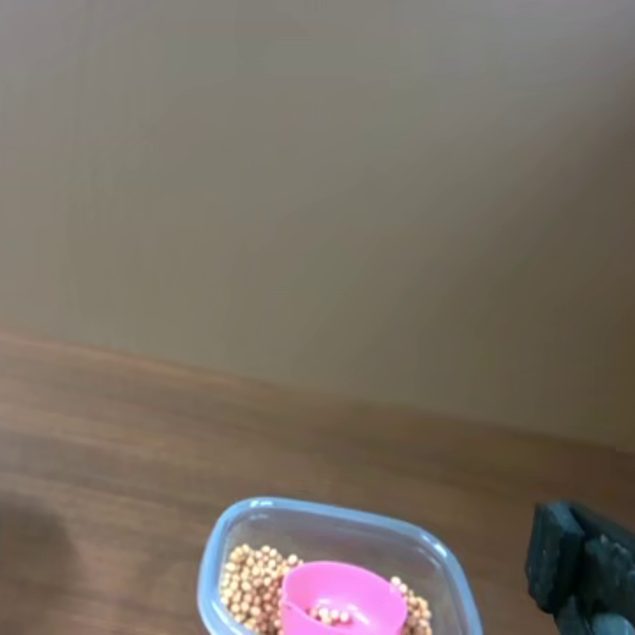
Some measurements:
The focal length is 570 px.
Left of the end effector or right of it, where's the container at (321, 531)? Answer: Right.
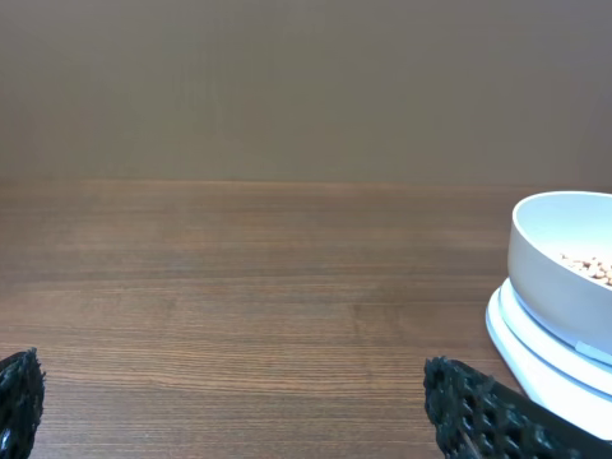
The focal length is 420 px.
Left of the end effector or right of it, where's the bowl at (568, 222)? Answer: Right.
